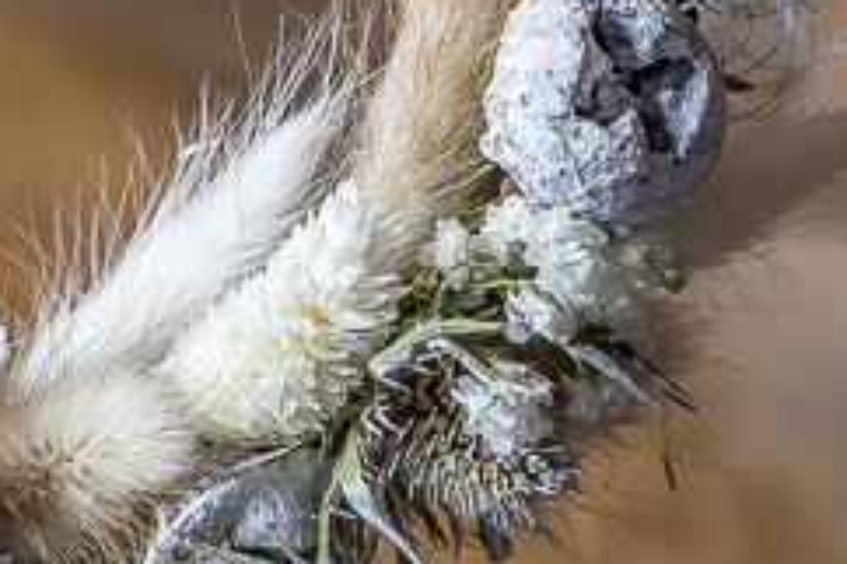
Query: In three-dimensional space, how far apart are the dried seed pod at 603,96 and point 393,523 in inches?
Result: approximately 1.7 inches
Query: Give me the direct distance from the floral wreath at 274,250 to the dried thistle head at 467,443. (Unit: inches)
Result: approximately 1.0 inches
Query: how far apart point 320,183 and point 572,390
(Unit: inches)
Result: approximately 1.1 inches
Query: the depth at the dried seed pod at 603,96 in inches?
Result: approximately 16.8 inches
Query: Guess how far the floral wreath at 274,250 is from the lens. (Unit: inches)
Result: approximately 17.2 inches
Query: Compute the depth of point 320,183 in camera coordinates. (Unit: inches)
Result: approximately 17.4 inches
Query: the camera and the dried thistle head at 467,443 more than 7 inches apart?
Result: yes
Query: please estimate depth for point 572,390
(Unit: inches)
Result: approximately 17.3 inches
